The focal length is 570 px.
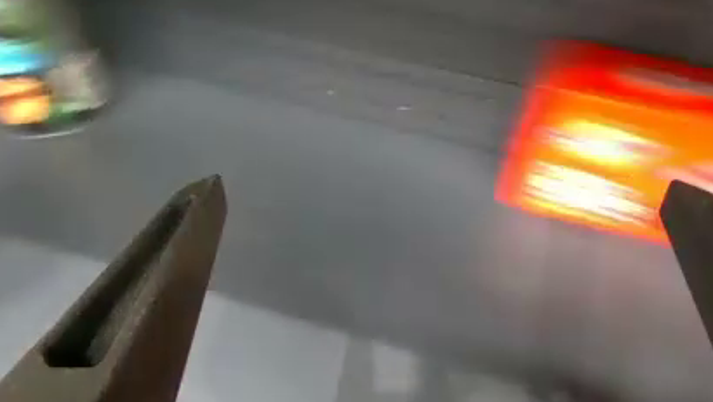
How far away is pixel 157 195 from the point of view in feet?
1.263

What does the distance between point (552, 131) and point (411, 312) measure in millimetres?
136

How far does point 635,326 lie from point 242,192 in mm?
260

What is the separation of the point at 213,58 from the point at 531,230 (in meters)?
0.267

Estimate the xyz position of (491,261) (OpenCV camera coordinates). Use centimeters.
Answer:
(8.4, 3.8, 34.8)

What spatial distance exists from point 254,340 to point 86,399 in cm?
25.6

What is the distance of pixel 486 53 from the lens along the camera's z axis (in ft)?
1.197

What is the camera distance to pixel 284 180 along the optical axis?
390 millimetres

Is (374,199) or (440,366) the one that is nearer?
(440,366)

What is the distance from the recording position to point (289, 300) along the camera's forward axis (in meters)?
0.337

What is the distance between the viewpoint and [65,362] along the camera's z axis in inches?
3.20

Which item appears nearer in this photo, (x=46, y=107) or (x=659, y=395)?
(x=659, y=395)

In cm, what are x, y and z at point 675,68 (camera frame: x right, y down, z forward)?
(19.3, -8.0, 32.9)

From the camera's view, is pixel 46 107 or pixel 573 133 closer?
pixel 573 133

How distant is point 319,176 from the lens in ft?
1.284

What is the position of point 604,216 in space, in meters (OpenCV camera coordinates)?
(0.160, 0.010, 0.355)

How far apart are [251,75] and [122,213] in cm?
13.7

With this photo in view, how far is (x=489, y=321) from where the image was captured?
0.325 metres

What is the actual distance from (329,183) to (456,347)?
0.456ft

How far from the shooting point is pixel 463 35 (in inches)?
14.34

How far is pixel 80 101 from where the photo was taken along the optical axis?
41.4 centimetres
